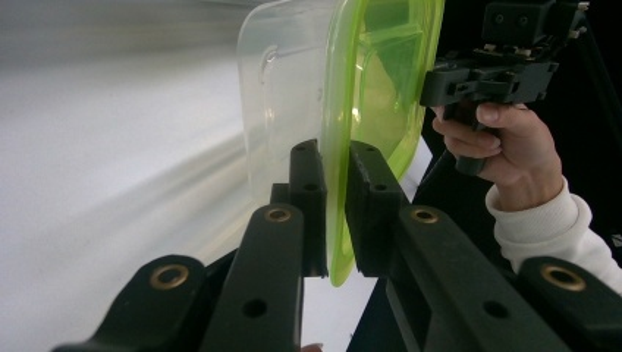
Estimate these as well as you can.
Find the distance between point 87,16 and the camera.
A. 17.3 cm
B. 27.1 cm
A.
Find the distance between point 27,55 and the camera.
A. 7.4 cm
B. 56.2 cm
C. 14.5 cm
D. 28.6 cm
C.
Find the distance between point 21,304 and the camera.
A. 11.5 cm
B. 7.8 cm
A.
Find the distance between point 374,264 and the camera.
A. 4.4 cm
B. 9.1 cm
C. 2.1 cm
B.
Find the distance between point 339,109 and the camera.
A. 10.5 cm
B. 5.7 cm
A.
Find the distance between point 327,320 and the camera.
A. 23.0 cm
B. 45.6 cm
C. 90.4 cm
A.
